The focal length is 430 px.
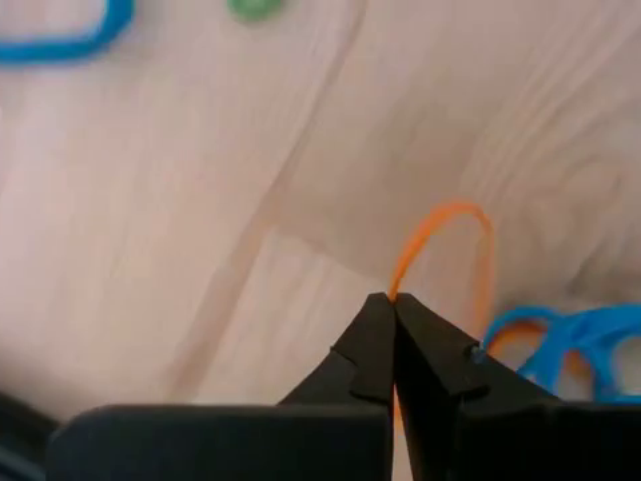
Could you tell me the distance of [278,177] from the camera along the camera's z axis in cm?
13.9

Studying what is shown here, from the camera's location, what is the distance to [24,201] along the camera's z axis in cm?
16.0

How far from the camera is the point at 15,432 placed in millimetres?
175

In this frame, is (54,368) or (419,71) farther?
(54,368)

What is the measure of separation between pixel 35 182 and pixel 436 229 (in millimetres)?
139

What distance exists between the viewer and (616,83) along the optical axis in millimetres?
114

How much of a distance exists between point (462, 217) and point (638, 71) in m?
0.06

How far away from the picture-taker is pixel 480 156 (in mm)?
126

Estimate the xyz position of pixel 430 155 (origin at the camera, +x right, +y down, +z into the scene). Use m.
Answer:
(0.033, -0.025, 0.128)

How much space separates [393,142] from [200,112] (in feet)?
0.20

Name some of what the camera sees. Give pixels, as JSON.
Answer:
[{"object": "orange band", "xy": [453, 247]}]

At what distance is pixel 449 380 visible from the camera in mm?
63

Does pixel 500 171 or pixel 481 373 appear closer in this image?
pixel 481 373

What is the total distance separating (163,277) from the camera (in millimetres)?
156

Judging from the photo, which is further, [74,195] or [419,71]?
[74,195]

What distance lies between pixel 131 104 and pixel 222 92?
0.103 ft

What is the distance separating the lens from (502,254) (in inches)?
5.15

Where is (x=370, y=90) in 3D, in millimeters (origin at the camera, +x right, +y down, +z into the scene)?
(15, -45, 128)
